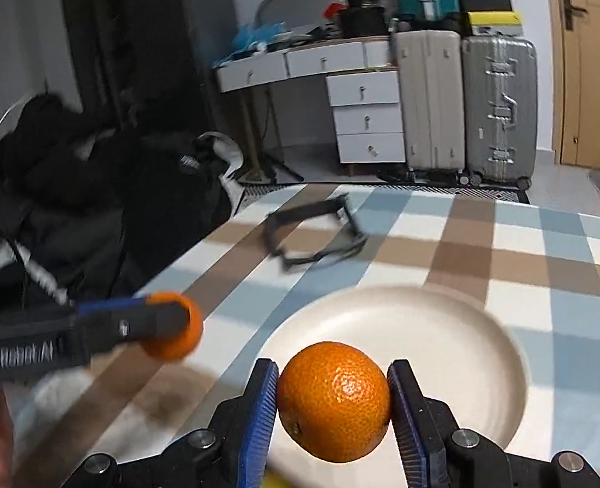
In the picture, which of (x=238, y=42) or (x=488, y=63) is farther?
(x=238, y=42)

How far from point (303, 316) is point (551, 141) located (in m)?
2.148

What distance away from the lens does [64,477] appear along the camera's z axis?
0.662ft

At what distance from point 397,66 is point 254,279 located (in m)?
1.452

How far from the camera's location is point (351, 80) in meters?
1.587

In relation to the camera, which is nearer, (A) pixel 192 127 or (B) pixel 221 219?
(B) pixel 221 219

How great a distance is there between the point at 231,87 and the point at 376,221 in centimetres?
163.2

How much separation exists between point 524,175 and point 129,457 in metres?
1.767

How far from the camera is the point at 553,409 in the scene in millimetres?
184

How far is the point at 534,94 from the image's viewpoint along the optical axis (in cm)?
123.8

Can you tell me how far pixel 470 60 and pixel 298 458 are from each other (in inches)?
64.46

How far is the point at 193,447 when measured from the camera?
0.071 meters

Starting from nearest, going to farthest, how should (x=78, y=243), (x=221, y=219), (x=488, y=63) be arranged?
(x=78, y=243)
(x=221, y=219)
(x=488, y=63)

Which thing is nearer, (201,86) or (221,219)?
(221,219)

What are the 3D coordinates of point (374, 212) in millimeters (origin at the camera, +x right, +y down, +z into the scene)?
(103, -44, 494)

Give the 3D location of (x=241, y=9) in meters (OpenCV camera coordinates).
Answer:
(-0.418, -1.559, 2.004)

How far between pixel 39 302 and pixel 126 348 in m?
0.413

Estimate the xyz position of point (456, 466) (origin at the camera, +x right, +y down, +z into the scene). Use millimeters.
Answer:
(34, 49, 64)

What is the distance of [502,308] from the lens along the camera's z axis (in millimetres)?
285

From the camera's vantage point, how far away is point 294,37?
1768 millimetres

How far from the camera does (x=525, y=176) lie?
1438mm

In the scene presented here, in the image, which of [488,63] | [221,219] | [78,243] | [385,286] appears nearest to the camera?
[385,286]

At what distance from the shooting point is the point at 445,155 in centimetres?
158.7
